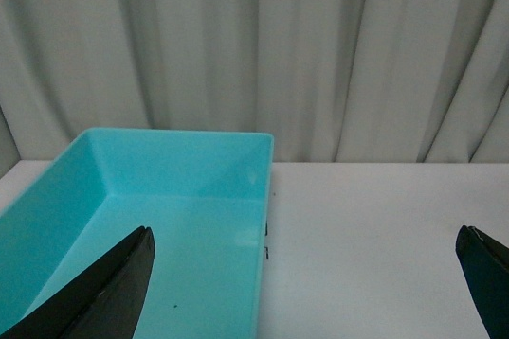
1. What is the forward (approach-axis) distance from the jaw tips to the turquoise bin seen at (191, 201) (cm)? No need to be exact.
Projected onto the approach axis, the distance from the fingertips to the turquoise bin seen at (191, 201) comes to 33 centimeters.
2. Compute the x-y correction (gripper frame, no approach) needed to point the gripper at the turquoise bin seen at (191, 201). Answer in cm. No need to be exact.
In gripper coordinates, pointing the fingers straight at the turquoise bin seen at (191, 201) calls for a shift of 11 centimeters left and 24 centimeters down.
